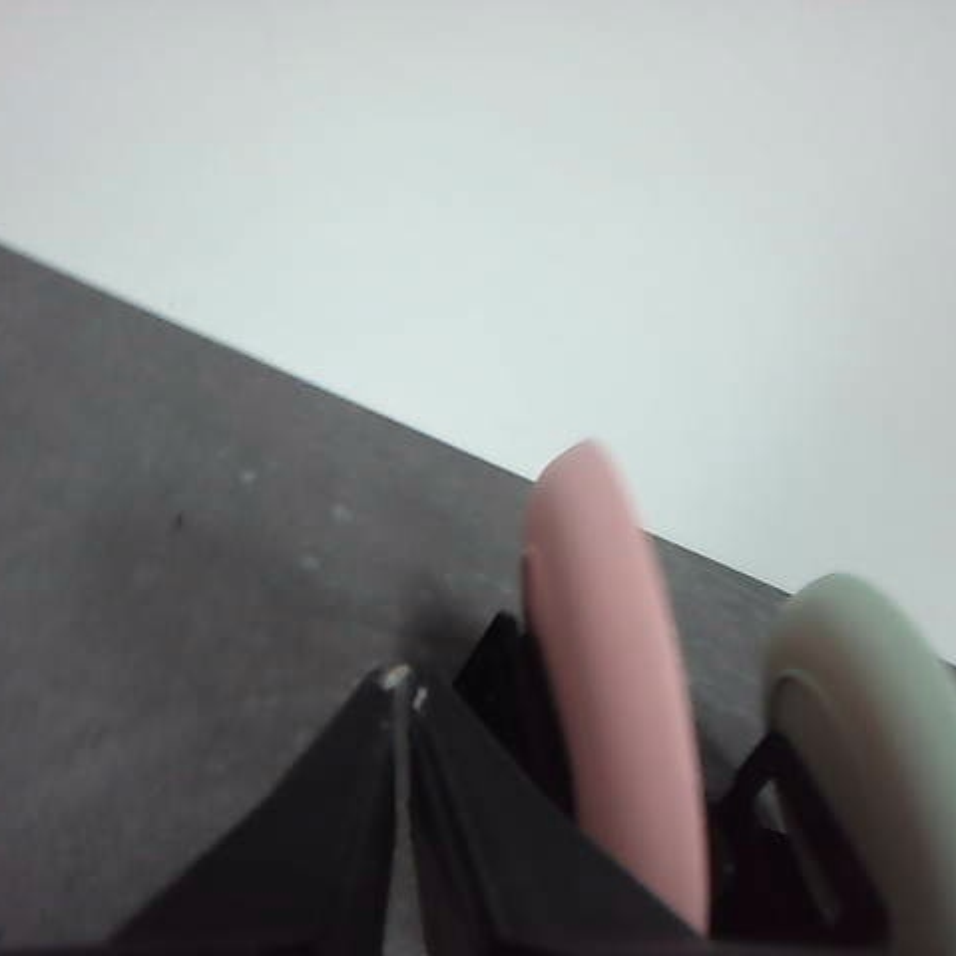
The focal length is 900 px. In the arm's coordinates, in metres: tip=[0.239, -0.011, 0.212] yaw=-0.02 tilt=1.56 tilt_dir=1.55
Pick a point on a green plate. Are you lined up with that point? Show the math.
Green plate: at (895, 755)
Spot straight below the gripper: below the picture
Offset right in the picture ≈ 0.216 m
Offset up in the picture ≈ 0.164 m
Picture right, in the arm's axes = (cos(yaw), sin(yaw)) = (cos(-0.02), sin(-0.02)) = (1.000, -0.020)
Picture up, in the arm's axes = (-sin(yaw), cos(yaw)) = (0.020, 1.000)
Move = offset right × picture right + offset up × picture up = 0.216 × (1.000, -0.020) + 0.164 × (0.020, 1.000) = (0.219, 0.160) m
Target = tip + move = (0.239, -0.011) + (0.219, 0.160) = (0.458, 0.149) m
Distance to move = √(0.219² + 0.160²) = 0.271 m
Lined up (within 0.02 m)? 0.271 ≥ 0.02, so no
